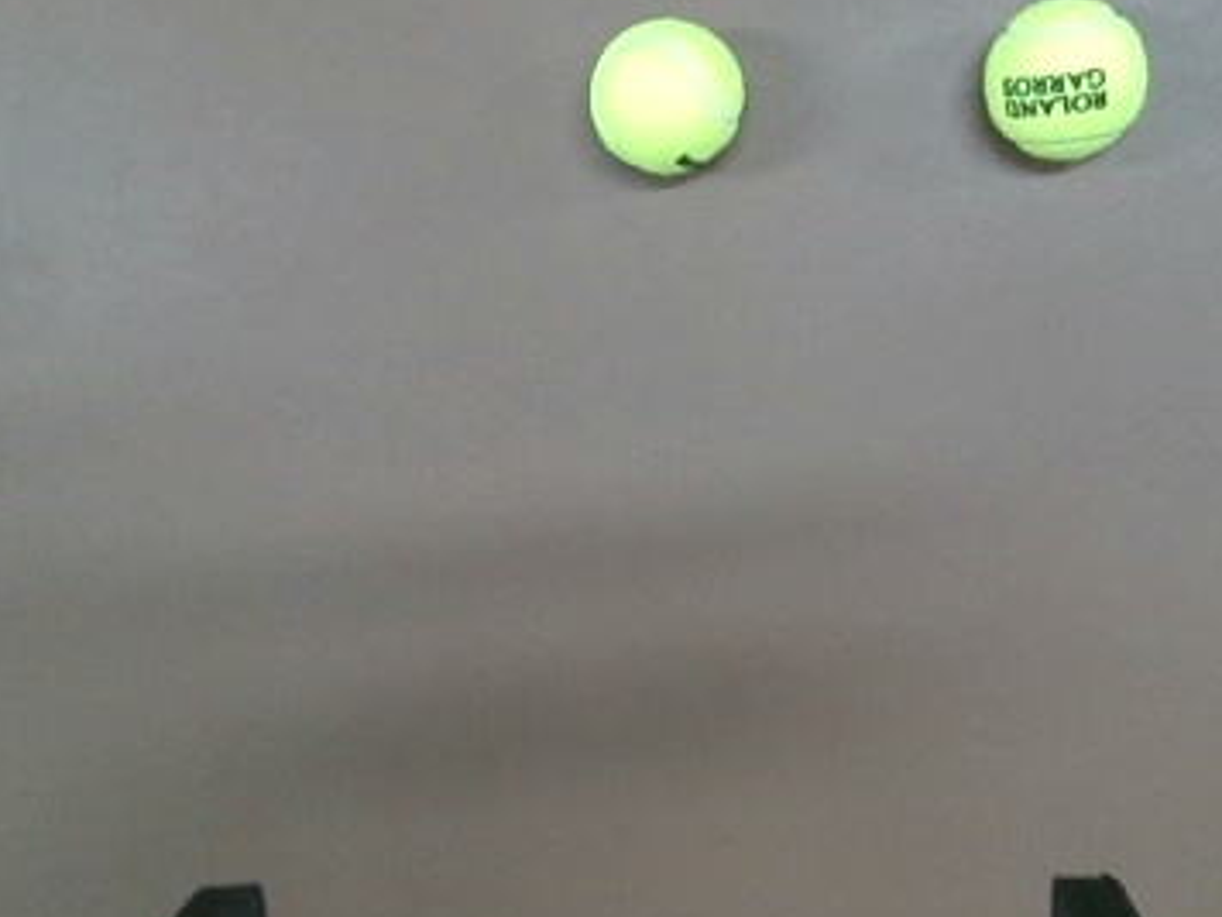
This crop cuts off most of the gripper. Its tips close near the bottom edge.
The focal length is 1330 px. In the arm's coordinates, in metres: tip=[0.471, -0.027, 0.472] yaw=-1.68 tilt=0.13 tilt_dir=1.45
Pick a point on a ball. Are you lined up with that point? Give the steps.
Ball: pixel (667, 77)
Going straight down, the gripper lands at: (850, 429)
Error right in the image: about -0.074 m
Error up in the image: about 0.157 m
Image right, in the arm's axes = (cos(yaw), sin(yaw)) = (cos(-1.68), sin(-1.68)) = (-0.109, -0.994)
Image up, in the arm's axes = (-sin(yaw), cos(yaw)) = (0.994, -0.109)
Move = error right * image right + error up * image up = -0.074 * (-0.109, -0.994) + 0.157 * (0.994, -0.109) = (0.164, 0.056) m
Goal = tip + move = (0.471, -0.027) + (0.164, 0.056) = (0.635, 0.029) m
Length of the move = sqrt(0.164^2 + 0.056^2) = 0.173 m
Lined up (within 0.02 m)? 0.173 >= 0.02, so no
